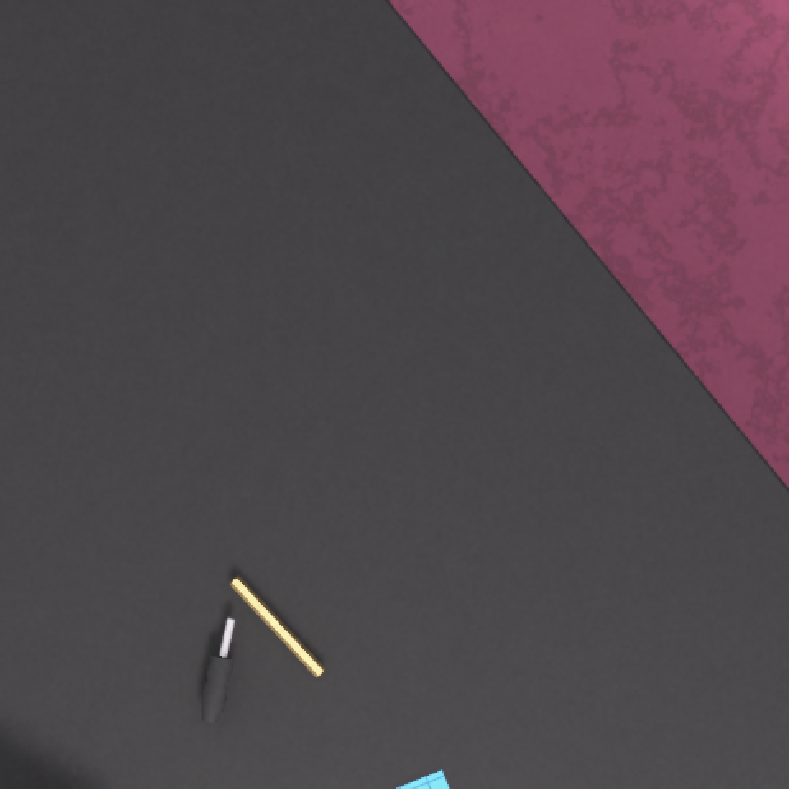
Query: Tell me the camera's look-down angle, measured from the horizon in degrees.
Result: roughly 83°
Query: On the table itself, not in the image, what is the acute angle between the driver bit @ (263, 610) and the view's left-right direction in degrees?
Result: roughly 46°
